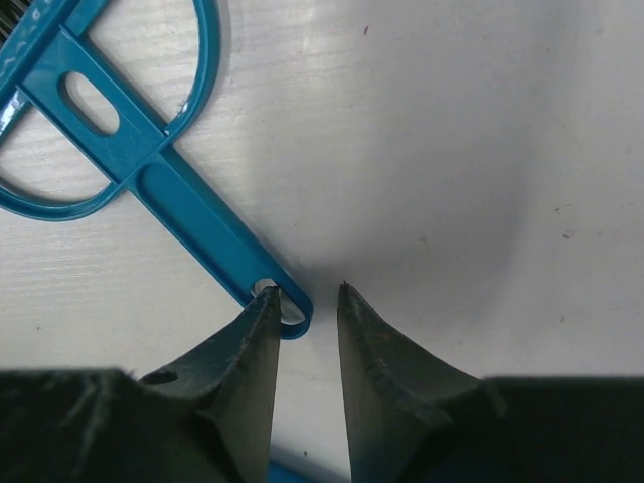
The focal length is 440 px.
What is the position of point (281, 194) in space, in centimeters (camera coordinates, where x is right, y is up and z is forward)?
(-1.3, 1.5, 13.5)

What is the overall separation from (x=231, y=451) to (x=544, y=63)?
0.113 meters

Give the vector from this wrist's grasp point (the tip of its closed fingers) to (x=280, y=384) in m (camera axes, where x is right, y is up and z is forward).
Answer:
(-0.010, -0.040, 0.023)

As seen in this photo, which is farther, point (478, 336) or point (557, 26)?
point (478, 336)

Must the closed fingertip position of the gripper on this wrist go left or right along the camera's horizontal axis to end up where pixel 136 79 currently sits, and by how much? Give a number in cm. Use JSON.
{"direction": "left", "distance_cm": 4.7}

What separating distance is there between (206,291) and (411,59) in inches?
3.97

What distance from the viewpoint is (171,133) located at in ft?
0.415

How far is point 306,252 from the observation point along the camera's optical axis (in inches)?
5.64

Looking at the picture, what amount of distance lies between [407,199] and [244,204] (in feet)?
0.167

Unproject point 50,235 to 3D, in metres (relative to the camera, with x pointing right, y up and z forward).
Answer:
(-0.098, 0.002, 0.152)

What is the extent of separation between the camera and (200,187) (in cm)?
13.4

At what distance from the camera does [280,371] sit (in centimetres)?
16.9

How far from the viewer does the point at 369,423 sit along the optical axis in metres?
0.071

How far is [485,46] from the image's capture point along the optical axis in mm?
110

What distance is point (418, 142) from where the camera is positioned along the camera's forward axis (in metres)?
0.123

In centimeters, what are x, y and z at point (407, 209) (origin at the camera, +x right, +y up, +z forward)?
(2.5, 1.0, 13.3)

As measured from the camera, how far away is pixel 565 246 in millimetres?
132

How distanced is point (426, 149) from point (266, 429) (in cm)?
8.7

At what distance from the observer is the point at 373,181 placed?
13.0 cm

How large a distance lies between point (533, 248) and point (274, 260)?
0.082m

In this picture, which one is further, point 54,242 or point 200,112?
point 54,242

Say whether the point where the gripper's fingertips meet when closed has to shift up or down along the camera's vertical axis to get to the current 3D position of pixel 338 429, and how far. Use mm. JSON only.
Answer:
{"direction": "down", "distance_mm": 61}

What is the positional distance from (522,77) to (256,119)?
0.237 feet

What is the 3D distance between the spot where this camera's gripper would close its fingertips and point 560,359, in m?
0.092

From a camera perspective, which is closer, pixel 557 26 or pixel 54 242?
pixel 557 26
